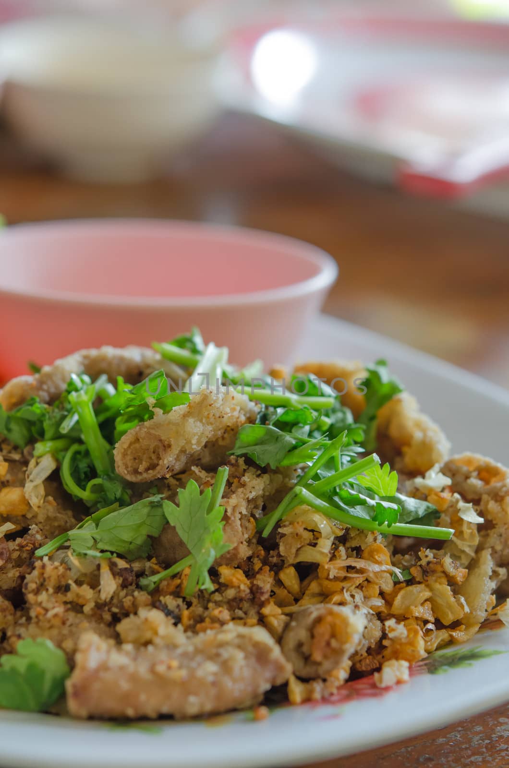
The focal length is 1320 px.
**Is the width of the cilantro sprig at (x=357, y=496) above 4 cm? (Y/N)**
N

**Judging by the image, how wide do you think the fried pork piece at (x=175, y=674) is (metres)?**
about 0.018 m

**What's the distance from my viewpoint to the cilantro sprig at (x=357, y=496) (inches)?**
about 12.5 in

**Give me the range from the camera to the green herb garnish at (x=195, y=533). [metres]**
about 0.302 m

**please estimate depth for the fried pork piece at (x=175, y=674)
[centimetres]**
about 27.7 cm

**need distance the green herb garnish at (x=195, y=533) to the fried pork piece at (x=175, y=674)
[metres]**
about 0.037 m

